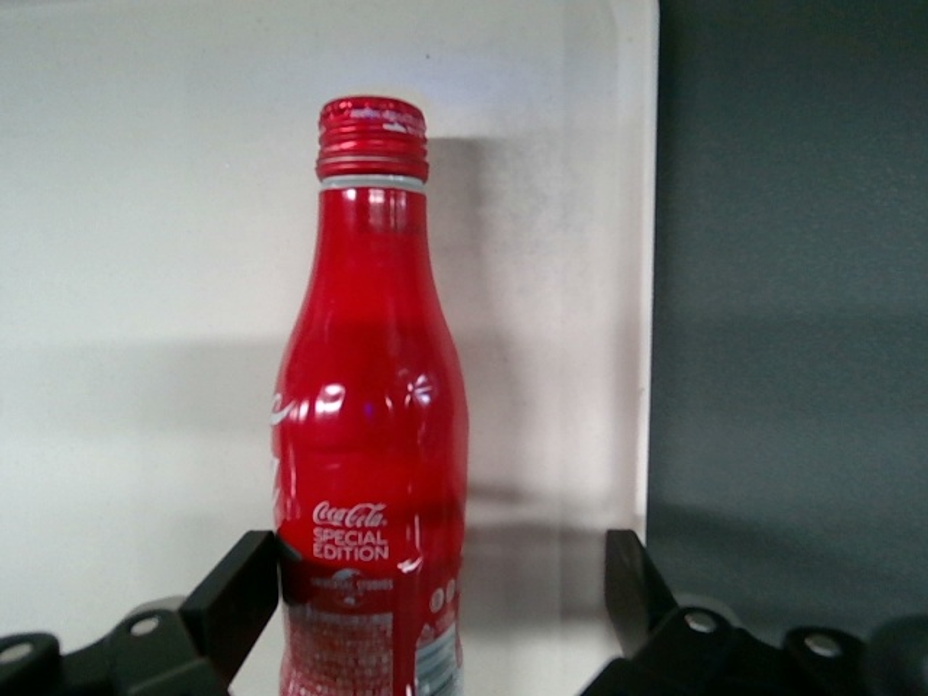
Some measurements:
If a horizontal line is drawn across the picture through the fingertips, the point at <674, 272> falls above it.
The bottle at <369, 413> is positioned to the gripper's left.
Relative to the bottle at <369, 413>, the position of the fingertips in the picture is lower.
